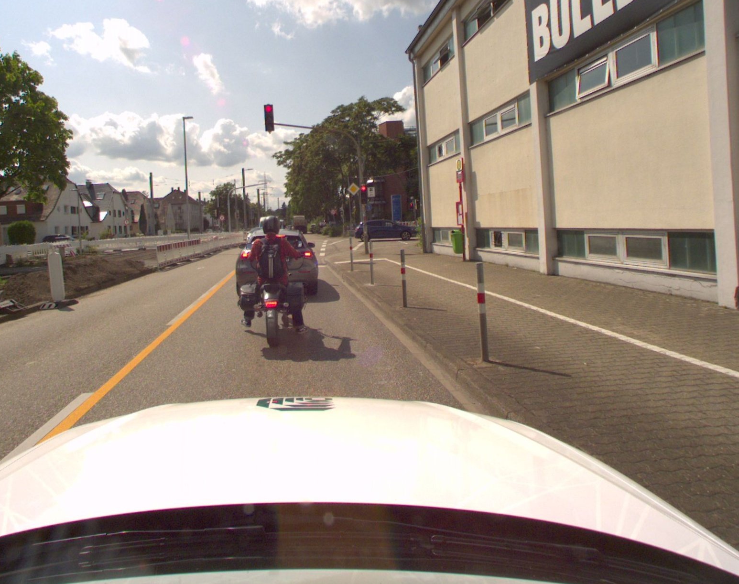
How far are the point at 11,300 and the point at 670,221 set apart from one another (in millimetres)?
12555

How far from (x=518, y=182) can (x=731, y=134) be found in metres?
5.64

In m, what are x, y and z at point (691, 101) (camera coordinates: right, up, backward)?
(4.50, 2.73, -7.19)

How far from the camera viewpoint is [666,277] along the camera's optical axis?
817 centimetres

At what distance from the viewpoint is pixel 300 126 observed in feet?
63.1

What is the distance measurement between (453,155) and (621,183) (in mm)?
7904

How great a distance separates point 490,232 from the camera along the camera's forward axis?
14.1 metres

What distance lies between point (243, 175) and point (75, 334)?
167ft

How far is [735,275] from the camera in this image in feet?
22.6

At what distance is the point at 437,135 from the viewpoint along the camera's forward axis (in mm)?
17360

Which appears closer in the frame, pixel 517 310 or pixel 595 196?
pixel 517 310

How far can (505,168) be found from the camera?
1273cm

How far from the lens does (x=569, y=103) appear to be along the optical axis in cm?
988

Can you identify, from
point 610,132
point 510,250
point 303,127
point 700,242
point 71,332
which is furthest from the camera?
point 303,127

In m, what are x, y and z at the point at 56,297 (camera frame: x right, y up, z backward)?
(-6.93, -0.17, -9.36)

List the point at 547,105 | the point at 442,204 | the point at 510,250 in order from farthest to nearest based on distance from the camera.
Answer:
the point at 442,204 → the point at 510,250 → the point at 547,105

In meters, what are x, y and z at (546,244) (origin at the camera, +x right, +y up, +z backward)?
(3.78, 1.11, -11.05)

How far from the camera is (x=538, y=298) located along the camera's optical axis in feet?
27.2

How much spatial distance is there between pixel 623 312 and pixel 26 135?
2640cm

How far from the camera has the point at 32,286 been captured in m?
9.78

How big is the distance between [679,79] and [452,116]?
29.6 ft

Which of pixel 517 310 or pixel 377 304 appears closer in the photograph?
pixel 517 310

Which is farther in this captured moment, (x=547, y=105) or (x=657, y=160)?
(x=547, y=105)
